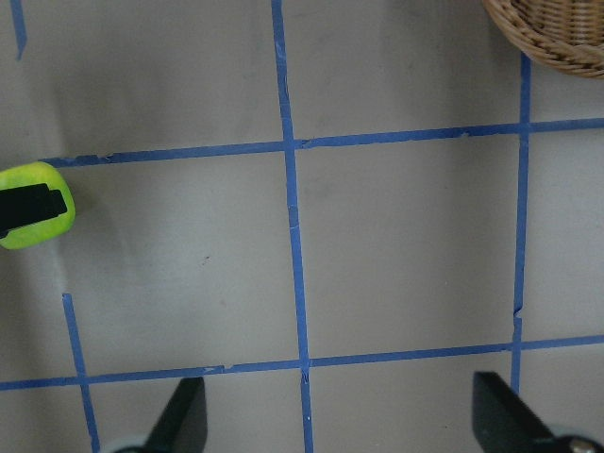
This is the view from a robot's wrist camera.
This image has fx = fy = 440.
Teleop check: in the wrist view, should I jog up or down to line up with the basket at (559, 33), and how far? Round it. 0.21m up
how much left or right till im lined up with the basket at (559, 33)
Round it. 0.23m to the right
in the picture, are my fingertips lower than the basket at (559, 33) yes
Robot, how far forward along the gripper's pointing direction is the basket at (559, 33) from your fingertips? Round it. 0.28m
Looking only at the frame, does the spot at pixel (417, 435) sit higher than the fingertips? no
